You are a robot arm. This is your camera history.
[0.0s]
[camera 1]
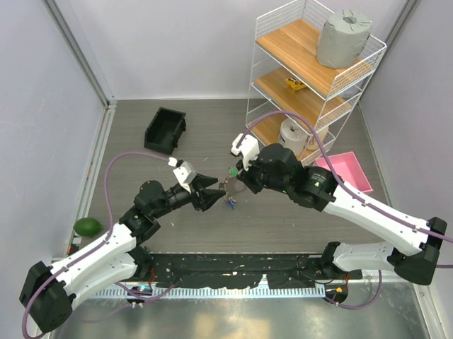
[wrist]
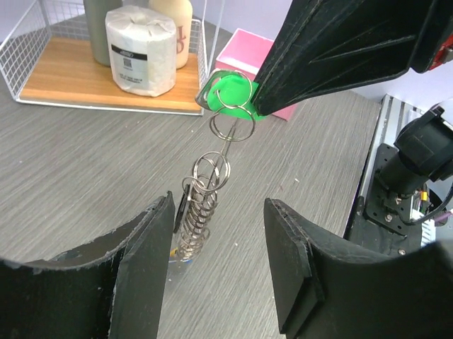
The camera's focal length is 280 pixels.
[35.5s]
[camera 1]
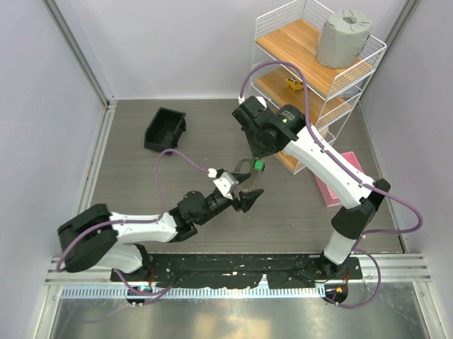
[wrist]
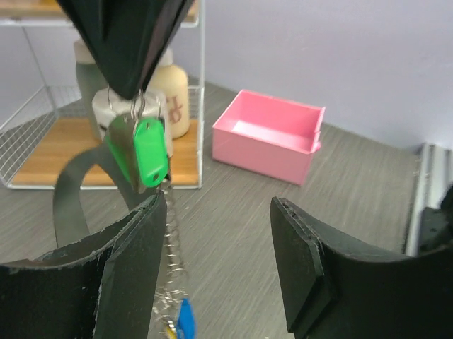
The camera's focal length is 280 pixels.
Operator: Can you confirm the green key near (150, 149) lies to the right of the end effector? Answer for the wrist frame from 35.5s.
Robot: no
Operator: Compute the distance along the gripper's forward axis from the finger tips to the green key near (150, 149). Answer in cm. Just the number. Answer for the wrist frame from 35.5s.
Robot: 3.9
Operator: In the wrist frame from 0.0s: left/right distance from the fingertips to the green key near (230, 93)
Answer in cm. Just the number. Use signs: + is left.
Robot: -0.5
